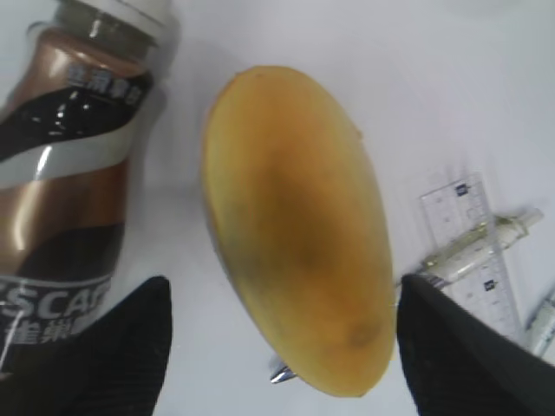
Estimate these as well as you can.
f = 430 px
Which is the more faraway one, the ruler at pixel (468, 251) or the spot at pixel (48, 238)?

ruler at pixel (468, 251)

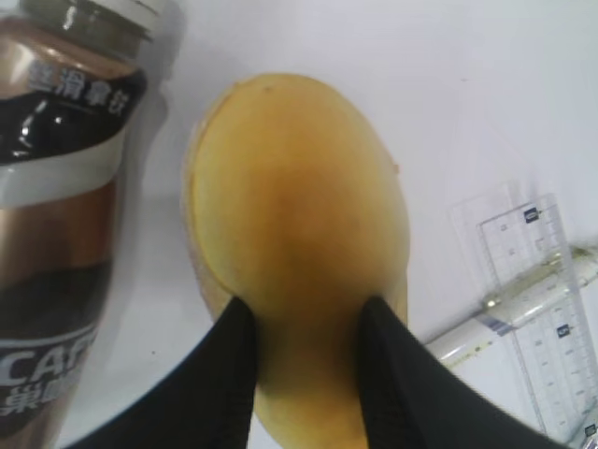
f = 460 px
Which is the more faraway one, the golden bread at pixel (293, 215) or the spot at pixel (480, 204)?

spot at pixel (480, 204)

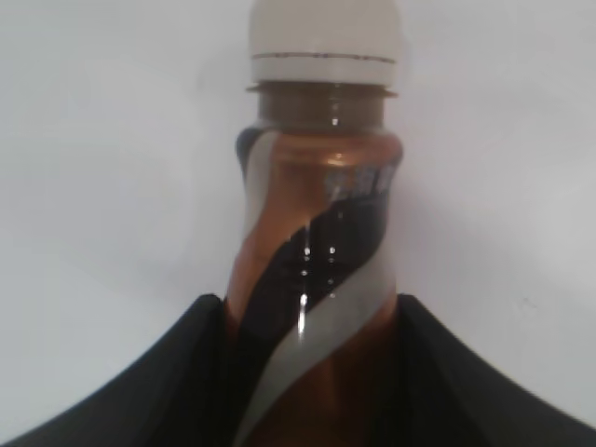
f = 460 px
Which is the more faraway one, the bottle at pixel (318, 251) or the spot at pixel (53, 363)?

spot at pixel (53, 363)

